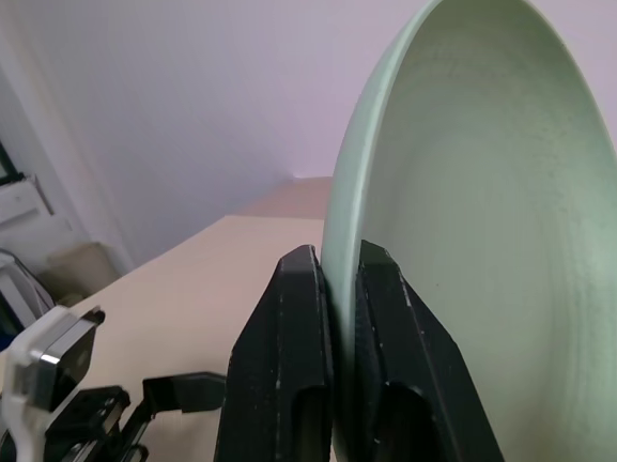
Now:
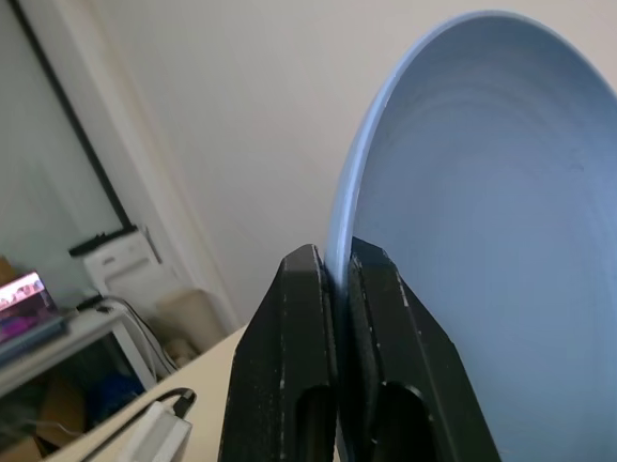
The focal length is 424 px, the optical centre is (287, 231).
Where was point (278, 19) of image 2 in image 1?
out of view
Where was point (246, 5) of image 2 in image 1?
out of view
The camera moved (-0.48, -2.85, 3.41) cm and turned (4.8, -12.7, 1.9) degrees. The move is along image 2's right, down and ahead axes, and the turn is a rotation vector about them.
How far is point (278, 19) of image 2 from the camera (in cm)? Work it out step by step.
Match in image 1: out of view, so can't triangulate
Depth: about 82.2 cm
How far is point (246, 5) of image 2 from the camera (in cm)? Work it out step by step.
Match in image 1: out of view, so can't triangulate
Depth: about 85.2 cm
